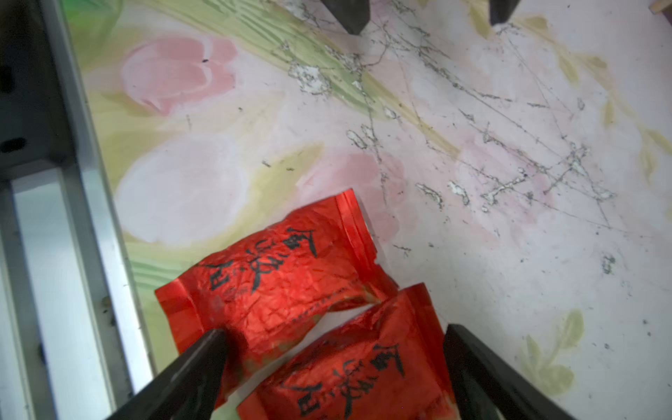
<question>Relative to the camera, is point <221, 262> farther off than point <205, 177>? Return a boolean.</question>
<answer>False</answer>
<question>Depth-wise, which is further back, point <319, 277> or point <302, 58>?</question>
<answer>Point <302, 58> is deeper.</answer>
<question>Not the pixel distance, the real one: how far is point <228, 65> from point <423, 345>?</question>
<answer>That's roughly 7.1 inches.</answer>
